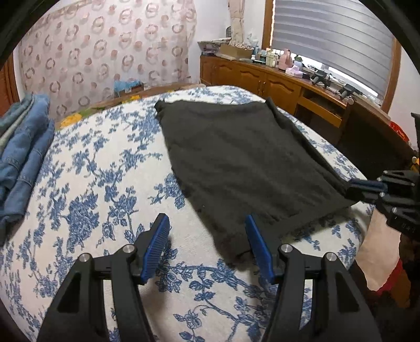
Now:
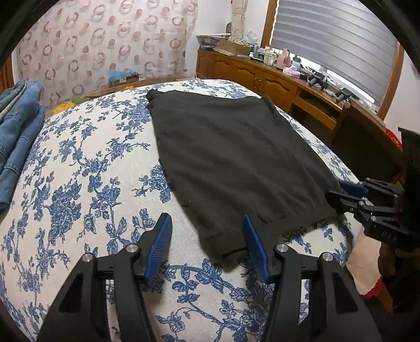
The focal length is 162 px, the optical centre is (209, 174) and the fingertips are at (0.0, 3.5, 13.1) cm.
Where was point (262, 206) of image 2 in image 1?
[271, 207]
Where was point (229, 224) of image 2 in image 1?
[240, 226]
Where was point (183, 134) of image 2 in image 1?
[192, 142]
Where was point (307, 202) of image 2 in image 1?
[314, 201]
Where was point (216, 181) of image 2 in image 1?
[227, 187]
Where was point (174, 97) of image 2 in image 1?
[181, 106]
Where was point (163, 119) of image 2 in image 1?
[173, 129]
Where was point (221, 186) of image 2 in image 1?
[232, 191]
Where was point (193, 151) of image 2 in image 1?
[203, 159]
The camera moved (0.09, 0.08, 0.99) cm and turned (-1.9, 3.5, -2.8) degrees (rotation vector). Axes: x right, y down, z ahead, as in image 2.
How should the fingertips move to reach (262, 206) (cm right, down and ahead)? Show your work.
Match in image 1: (271, 207)
Lens distortion: small
Corrected for the turn = (271, 207) rotated by (1.9, -3.5, 2.8) degrees = (258, 203)
Parallax in x = 258 - 262 = -4 px, too small to triangulate
Estimated depth ≈ 13.8 cm
Right of the camera ≈ 4.8 cm
Down from the camera ≈ 2.9 cm
From the fingertips = (right, down, depth) - fingertips = (4.8, 2.9, 13.8) - (0.0, 3.5, 13.1) = (4.8, -0.6, 0.7) cm
Between the fingers? maybe
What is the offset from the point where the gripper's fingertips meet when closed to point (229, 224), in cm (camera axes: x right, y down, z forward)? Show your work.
Match in image 1: (240, 226)
Lens distortion: small
Corrected for the turn = (240, 226) rotated by (1.9, -3.5, 2.8) degrees = (227, 221)
Parallax in y = 221 - 224 = -3 px, too small to triangulate
Estimated depth ≈ 12.4 cm
Right of the camera = (x - centre x) × depth / focal length = (229 - 209) × 12.4 / 162 = 1.5 cm
Down from the camera = (y - centre y) × depth / focal length = (224 - 174) × 12.4 / 162 = 3.8 cm
From the fingertips = (right, down, depth) - fingertips = (1.5, 3.8, 12.4) - (0.0, 3.5, 13.1) = (1.5, 0.3, -0.7) cm
Between the fingers? yes
